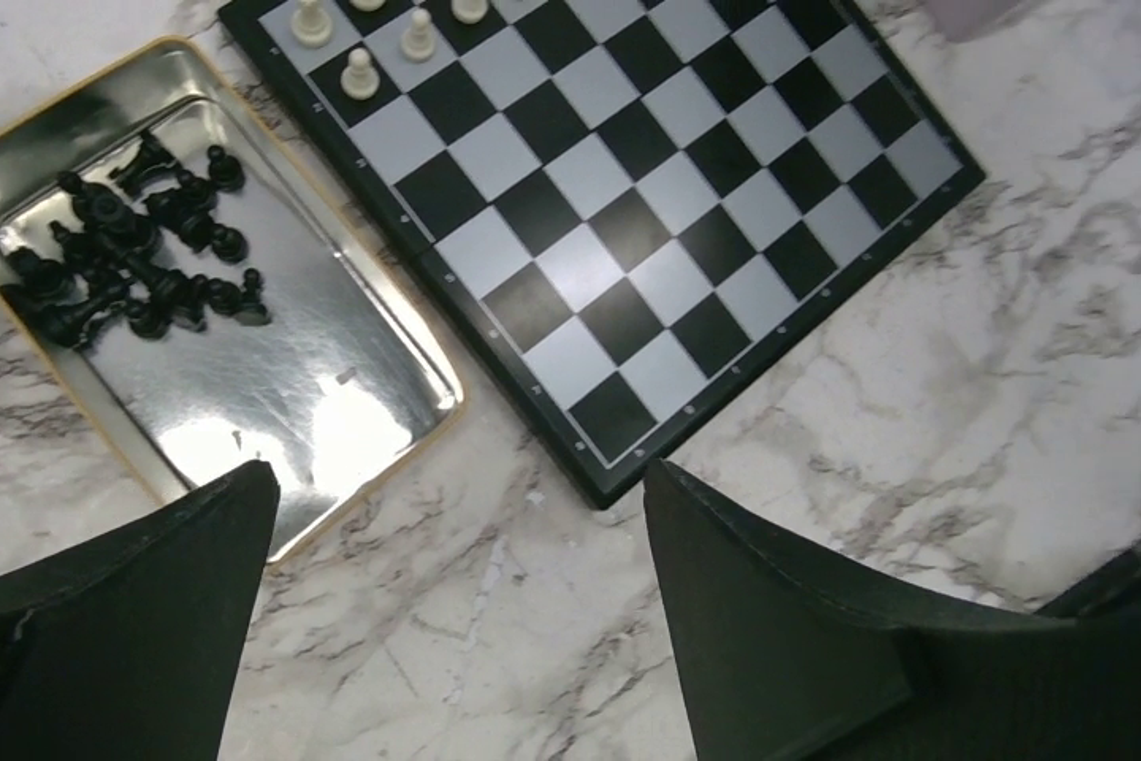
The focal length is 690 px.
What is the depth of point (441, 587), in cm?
30.9
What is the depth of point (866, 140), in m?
0.35
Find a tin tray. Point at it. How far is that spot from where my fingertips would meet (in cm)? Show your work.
Where the fingertips would meet: pixel (457, 475), depth ≈ 14.9 cm
Tin tray: pixel (319, 392), depth ≈ 30.7 cm
Ahead = object depth - fingertip depth = 30.7 - 14.9 = 15.8 cm
Right of the fingertips ≈ -7.0 cm
Down from the fingertips ≈ -1.7 cm
Total distance = √(ahead² + right² + down²) = √(15.8² + (-7.0)² + (-1.7)²) = 17.4 cm
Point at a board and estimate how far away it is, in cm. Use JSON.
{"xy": [645, 173], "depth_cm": 33.0}
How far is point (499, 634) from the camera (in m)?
0.31
